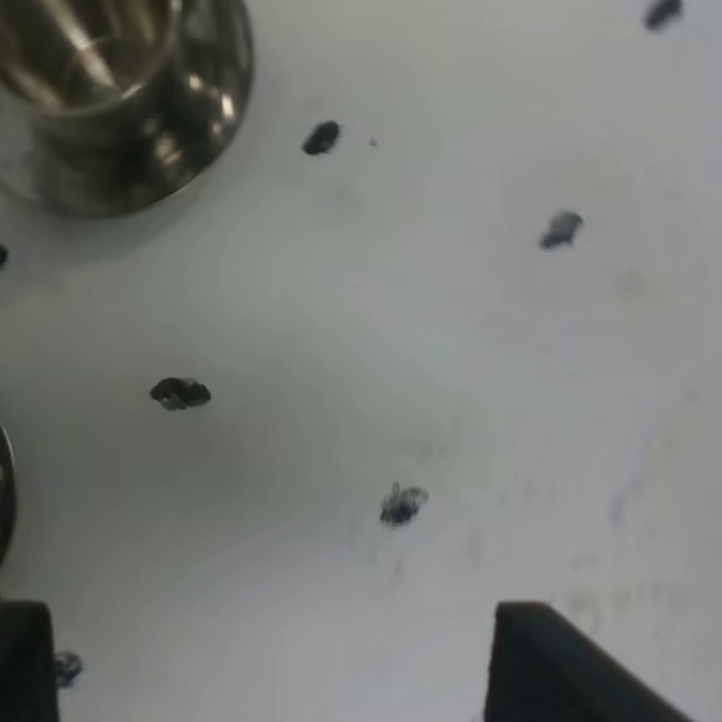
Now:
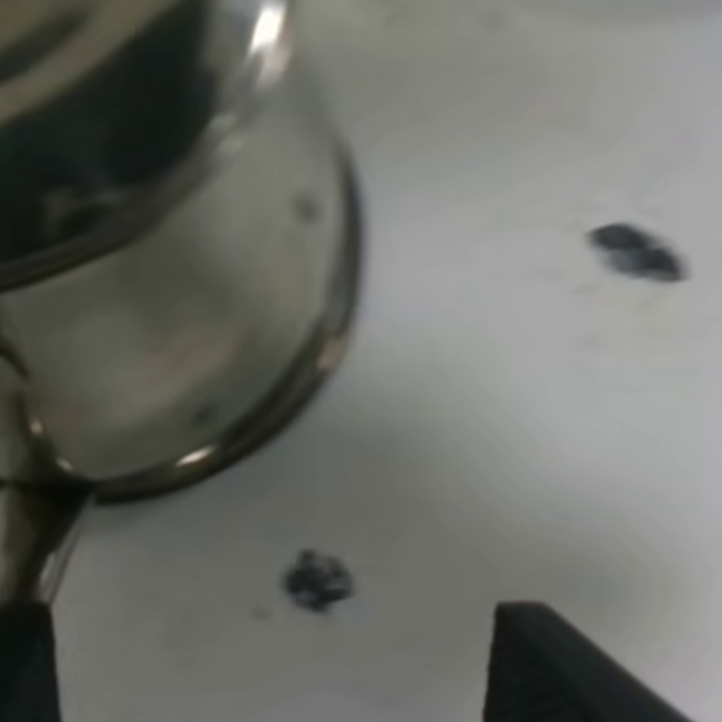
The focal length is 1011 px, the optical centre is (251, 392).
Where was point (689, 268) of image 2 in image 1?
[213, 389]
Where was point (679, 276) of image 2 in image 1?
[209, 397]
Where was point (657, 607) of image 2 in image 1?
[254, 606]
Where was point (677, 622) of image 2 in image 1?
[268, 610]
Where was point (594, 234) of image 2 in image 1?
[153, 389]
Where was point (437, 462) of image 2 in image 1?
[105, 567]
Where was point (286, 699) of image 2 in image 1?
out of view
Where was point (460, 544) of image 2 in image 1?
[133, 612]
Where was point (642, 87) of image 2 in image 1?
[153, 285]
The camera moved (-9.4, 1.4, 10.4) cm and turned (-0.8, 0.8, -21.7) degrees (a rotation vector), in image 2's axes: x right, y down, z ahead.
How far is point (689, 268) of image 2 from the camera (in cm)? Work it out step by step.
Same point in image 1: (213, 389)
Lens distortion: small
Without the rotation = (213, 389) rotated by (0.8, -0.8, 21.7) degrees = (206, 359)
Disparity in x = 206 - 689 = -483 px
Pixels from centre = 206 - 251 = -45 px
Depth = (focal length * move right - pixels from centre * move ahead) / disparity = (1011 * (-9.4) - (-45) * 10.4) / (-483) = (-9503.4 - (-468)) / (-483) = -9035.4 / (-483) = 18.7 cm
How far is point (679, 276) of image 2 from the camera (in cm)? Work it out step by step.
Same point in image 1: (209, 397)
Lens distortion: small
Without the rotation = (209, 397) rotated by (0.8, -0.8, 21.7) degrees = (199, 365)
Disparity in x = 199 - 679 = -480 px
Pixels from centre = 199 - 251 = -52 px
Depth = (focal length * move right - pixels from centre * move ahead) / disparity = (1011 * (-9.4) - (-52) * 10.4) / (-480) = (-9503.4 - (-540.8)) / (-480) = -8962.6 / (-480) = 18.7 cm
